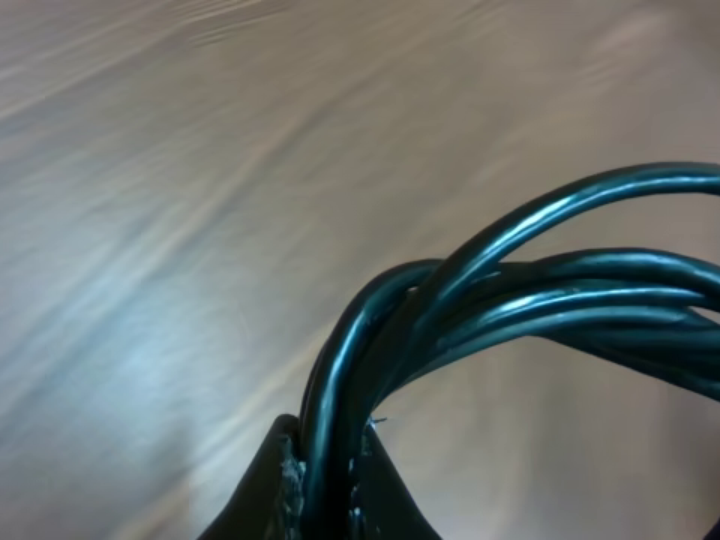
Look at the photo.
Depth-wise, the spot at (585, 90) exceeds the spot at (399, 404) by 225 mm.
Depth-wise, the spot at (458, 210) exceeds the spot at (150, 405) by 146 mm.
The spot at (665, 495) sits 399 mm from the camera.
The spot at (458, 210) and the spot at (585, 90) sit about 267 mm from each other.
Seen from the camera, the spot at (417, 171) lies at a depth of 392 mm.
